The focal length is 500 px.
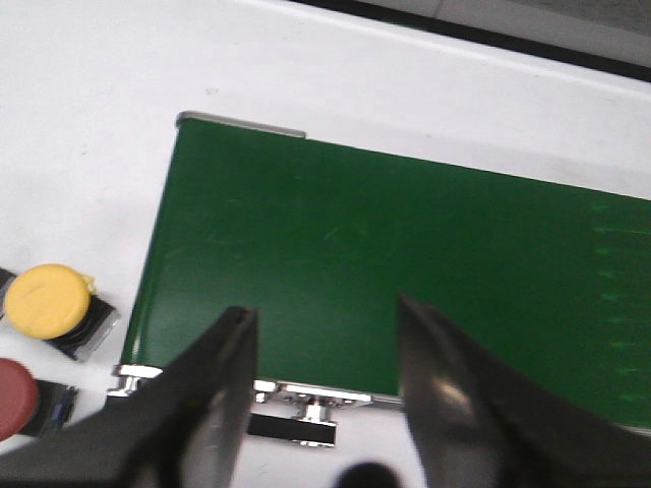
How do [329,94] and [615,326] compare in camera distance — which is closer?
[615,326]

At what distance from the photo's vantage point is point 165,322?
10.18 inches

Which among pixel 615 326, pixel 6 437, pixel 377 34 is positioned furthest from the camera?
pixel 377 34

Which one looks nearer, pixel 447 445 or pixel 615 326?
pixel 447 445

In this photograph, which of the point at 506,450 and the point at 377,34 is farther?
the point at 377,34

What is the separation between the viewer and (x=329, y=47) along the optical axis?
0.438 m

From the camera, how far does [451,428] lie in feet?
0.294

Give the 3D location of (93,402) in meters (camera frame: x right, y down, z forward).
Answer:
(-0.140, 0.108, 0.301)

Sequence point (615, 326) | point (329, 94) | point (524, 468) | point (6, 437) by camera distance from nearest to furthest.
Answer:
point (524, 468) → point (6, 437) → point (615, 326) → point (329, 94)

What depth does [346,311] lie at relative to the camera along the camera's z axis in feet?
0.907

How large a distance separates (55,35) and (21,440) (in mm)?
297

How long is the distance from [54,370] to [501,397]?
11.93 inches

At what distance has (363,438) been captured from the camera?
31.8 centimetres

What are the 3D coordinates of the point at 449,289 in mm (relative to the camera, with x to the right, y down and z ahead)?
(72, 40, 292)

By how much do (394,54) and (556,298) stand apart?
25.6cm

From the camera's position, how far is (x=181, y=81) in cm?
39.8

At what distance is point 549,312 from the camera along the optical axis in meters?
0.296

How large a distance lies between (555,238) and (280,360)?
0.619 feet

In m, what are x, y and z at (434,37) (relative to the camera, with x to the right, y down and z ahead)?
(0.100, -0.171, 0.464)

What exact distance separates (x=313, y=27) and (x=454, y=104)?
0.141 metres

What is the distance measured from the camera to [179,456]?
0.237 feet

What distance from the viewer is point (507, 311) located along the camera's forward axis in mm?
292

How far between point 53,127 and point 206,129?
0.139 m
